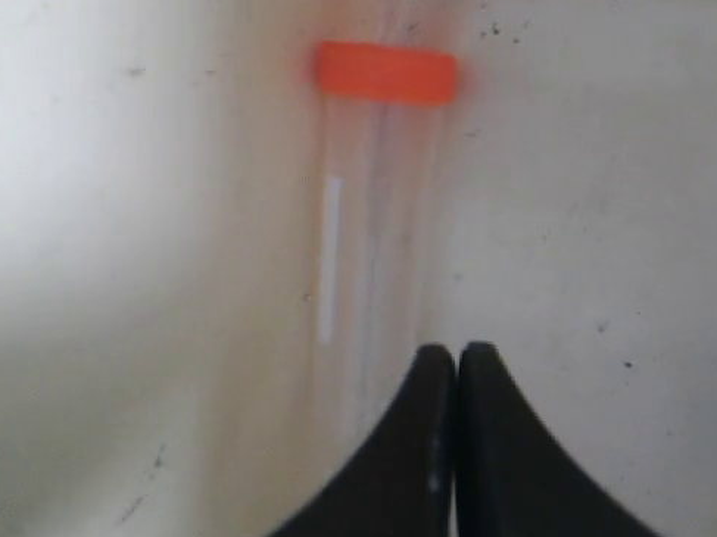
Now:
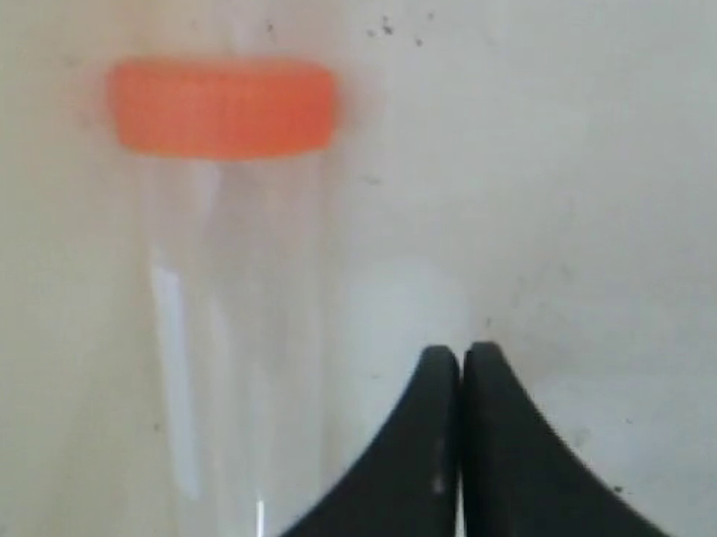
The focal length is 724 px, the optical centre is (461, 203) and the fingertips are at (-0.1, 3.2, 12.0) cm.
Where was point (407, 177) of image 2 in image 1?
[501, 131]
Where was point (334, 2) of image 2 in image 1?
[461, 12]
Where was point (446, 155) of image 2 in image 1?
[529, 117]
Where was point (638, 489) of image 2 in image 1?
[640, 363]
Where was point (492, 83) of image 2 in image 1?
[564, 70]
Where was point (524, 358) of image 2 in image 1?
[565, 264]
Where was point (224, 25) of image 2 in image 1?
[383, 23]
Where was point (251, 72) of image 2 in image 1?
[404, 52]
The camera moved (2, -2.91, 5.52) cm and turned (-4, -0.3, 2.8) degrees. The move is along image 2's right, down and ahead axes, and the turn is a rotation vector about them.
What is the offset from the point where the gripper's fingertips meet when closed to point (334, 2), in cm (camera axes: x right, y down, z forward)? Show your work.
In image 1: (461, 12)
Lens distortion: small
Corrected for the turn = (461, 12) rotated by (4, 0.3, -2.8) degrees = (454, -43)
Disparity in x = 454 − 334 = 120 px
Pixels from centre = 454 − 461 = -7 px
Depth = (focal length × move right − pixels from centre × move ahead) / disparity = (724 × 2 − (-7) × 5.52) / 120 = (1448 − (-38.64)) / 120 = 1486.64 / 120 = 12.4 cm
Right of the camera = (x − centre x) × depth / focal length = (334 − 461) × 12.4 / 724 = -2.2 cm
Down from the camera = (y − centre y) × depth / focal length = (2 − 203) × 12.4 / 724 = -3.4 cm
Offset = (right, down, depth) − fingertips = (-2.2, -3.4, 12.4) − (-0.1, 3.2, 12.0) = (-2.1, -6.6, 0.4) cm
If I closed now, would that point be between the fingertips? no
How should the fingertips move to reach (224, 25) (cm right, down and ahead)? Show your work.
In image 1: (383, 23)
Lens distortion: small
Corrected for the turn = (383, 23) rotated by (4, 0.3, -2.8) degrees = (375, -28)
Disparity in x = 375 − 224 = 151 px
Pixels from centre = 375 − 461 = -86 px
Depth = (focal length × move right − pixels from centre × move ahead) / disparity = (724 × 2 − (-86) × 5.52) / 151 = (1448 − (-474.72)) / 151 = 1922.72 / 151 = 12.7 cm
Right of the camera = (x − centre x) × depth / focal length = (224 − 461) × 12.7 / 724 = -4.2 cm
Down from the camera = (y − centre y) × depth / focal length = (25 − 203) × 12.7 / 724 = -3.1 cm
Offset = (right, down, depth) − fingertips = (-4.2, -3.1, 12.7) − (-0.1, 3.2, 12.0) = (-4.1, -6.3, 0.7) cm
If I closed now, would that point be between the fingertips? no
